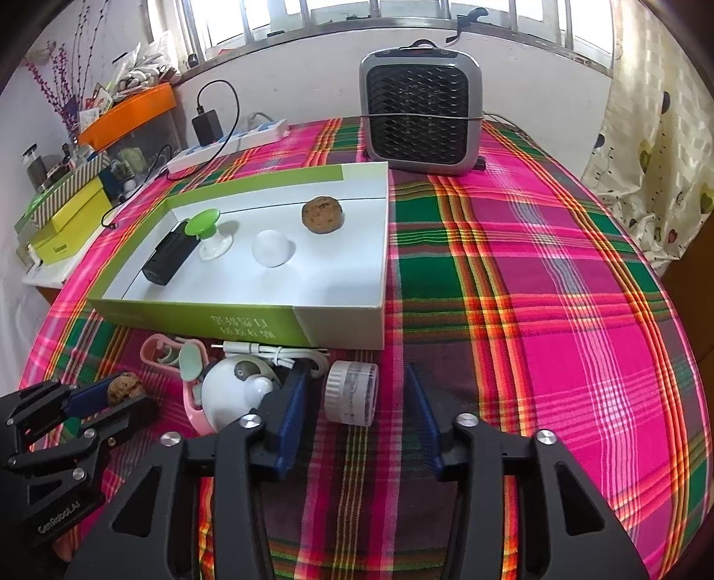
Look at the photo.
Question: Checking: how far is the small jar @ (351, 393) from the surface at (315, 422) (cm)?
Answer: 3.3

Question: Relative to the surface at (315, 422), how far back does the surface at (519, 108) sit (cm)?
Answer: 27.0

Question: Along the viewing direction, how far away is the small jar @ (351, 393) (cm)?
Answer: 9.9

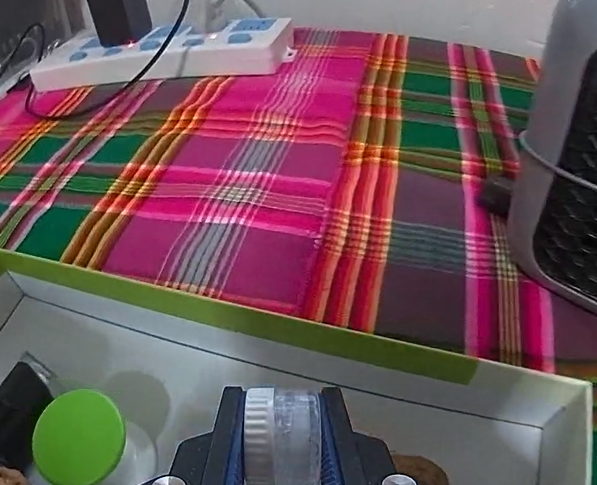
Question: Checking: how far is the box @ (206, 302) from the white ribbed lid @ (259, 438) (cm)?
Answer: 5.4

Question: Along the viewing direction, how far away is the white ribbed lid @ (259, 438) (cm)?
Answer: 9.5

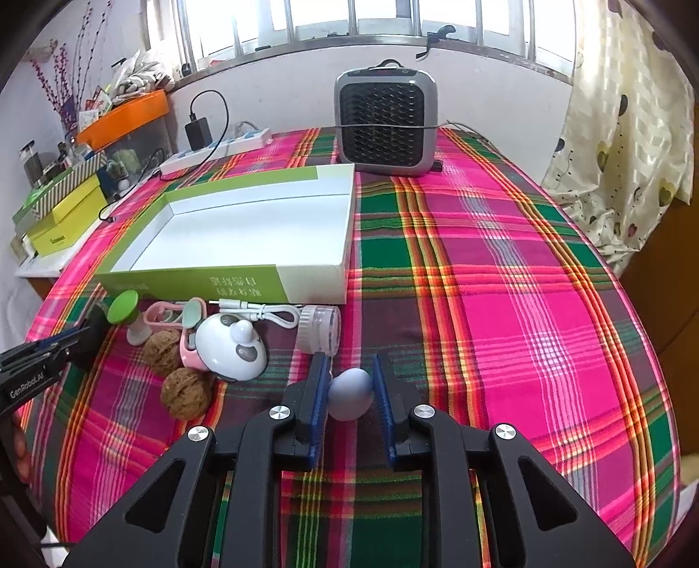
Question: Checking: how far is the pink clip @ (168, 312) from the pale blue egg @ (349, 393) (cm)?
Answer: 14.3

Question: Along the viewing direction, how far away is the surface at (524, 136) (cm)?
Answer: 46.3

